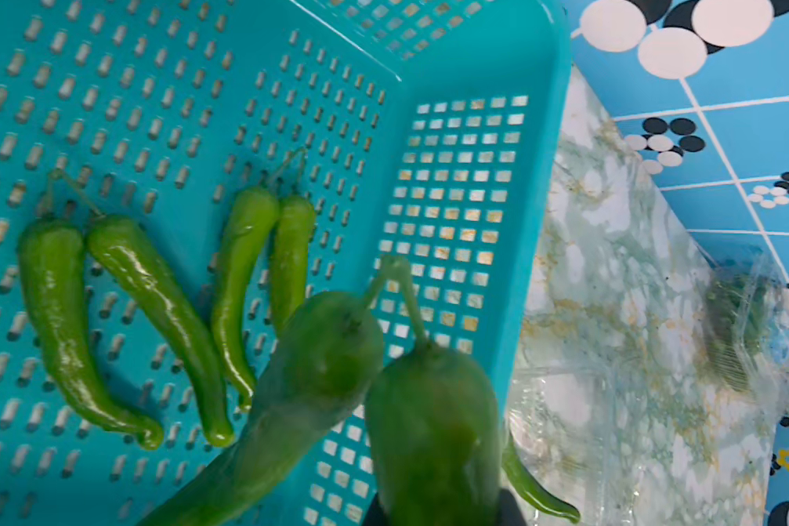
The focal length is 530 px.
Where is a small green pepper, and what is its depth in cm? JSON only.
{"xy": [429, 429], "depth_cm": 7.8}
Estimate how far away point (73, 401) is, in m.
0.220
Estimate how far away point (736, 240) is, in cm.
62.2
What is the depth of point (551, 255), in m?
0.474
